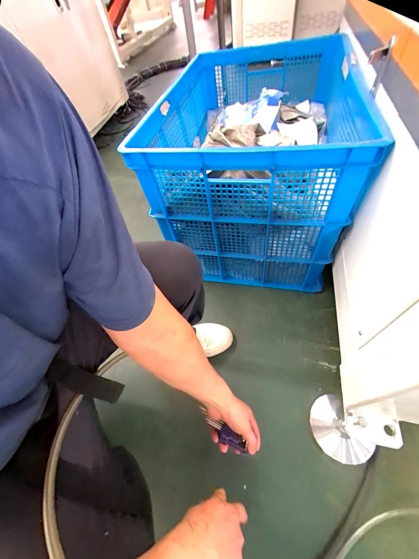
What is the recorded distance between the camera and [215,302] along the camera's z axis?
0.816 meters

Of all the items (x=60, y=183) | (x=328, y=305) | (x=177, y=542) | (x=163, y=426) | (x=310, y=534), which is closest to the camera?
(x=60, y=183)

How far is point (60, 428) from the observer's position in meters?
0.312

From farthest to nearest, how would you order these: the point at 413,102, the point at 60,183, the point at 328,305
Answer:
the point at 328,305
the point at 413,102
the point at 60,183

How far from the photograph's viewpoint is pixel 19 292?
8.10 inches

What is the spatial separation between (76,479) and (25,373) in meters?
0.170

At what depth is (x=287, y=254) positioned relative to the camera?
0.692m

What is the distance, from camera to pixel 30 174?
0.165m

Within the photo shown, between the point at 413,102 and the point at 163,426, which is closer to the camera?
the point at 413,102

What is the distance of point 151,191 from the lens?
599 millimetres

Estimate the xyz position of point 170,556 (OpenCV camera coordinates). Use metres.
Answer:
(-0.040, 0.289, 0.241)

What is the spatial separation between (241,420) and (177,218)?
1.693 feet

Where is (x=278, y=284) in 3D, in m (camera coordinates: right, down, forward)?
(0.247, 0.017, 0.821)

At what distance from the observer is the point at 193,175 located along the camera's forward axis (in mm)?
528

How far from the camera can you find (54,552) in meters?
0.245

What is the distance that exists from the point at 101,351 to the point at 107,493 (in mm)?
190

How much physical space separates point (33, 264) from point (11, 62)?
5.43 inches

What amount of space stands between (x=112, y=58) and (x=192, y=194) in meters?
1.946

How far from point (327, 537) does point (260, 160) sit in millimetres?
783

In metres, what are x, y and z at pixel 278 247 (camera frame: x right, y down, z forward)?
(0.202, -0.095, 0.674)

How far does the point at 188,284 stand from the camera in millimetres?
357

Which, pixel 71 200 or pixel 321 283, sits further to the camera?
pixel 321 283
